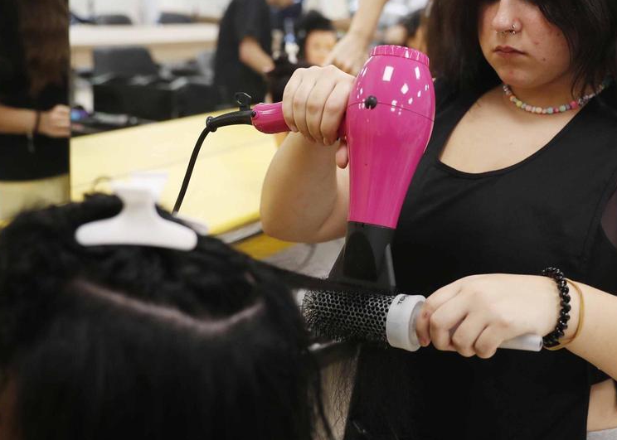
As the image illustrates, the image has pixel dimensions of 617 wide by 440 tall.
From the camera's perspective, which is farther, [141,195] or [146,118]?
[146,118]

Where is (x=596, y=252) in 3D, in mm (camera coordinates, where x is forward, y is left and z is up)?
(919, -314, -35)

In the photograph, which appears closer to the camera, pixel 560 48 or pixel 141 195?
pixel 141 195

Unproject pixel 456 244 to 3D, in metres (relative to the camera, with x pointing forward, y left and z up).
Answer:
(0.97, -0.17, -0.03)

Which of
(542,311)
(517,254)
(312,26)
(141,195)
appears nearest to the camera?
(141,195)

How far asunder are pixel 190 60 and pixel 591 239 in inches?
103

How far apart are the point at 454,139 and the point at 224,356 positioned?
0.56m

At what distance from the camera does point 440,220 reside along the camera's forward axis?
0.98 meters

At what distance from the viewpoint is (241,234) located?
6.12ft

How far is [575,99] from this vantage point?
0.99 m

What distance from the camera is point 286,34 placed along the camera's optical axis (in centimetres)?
335

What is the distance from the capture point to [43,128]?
1917 mm

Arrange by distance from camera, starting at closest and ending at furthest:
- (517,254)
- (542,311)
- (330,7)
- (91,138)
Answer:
(542,311), (517,254), (91,138), (330,7)

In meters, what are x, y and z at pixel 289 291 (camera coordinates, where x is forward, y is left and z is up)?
(0.67, 0.01, -0.06)

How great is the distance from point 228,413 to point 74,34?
184 centimetres

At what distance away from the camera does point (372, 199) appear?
2.79ft

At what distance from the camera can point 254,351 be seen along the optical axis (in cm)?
60

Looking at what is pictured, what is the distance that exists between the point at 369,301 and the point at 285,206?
0.92 ft

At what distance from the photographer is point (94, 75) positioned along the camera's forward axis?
8.34ft

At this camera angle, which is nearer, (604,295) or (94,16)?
(604,295)

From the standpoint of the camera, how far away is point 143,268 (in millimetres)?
588

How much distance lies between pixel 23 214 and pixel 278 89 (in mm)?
1449

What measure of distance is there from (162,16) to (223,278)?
9.55ft
